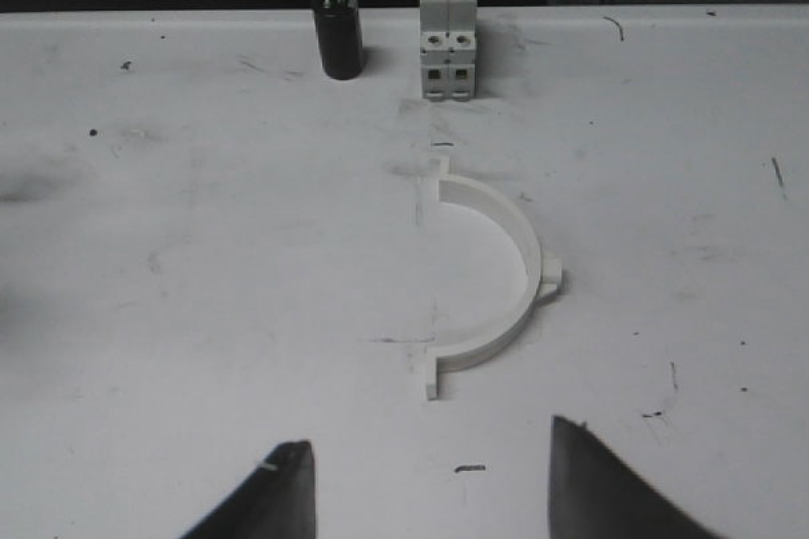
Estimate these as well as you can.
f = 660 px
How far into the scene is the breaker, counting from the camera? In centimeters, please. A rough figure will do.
The depth is 42 centimeters.
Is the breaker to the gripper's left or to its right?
It's right for the breaker.
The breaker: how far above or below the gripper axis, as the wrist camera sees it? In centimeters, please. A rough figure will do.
Approximately 7 centimeters up.
